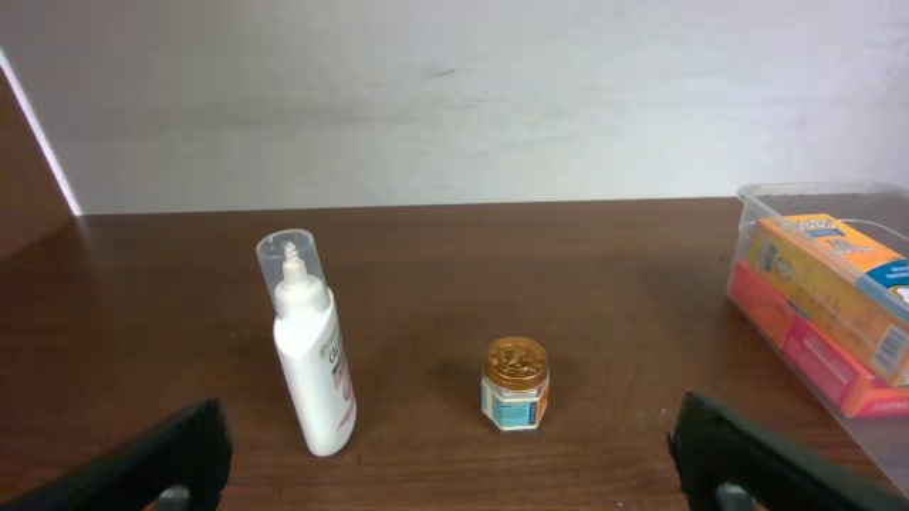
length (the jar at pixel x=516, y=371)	2 in
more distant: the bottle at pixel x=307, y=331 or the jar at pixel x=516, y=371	the jar
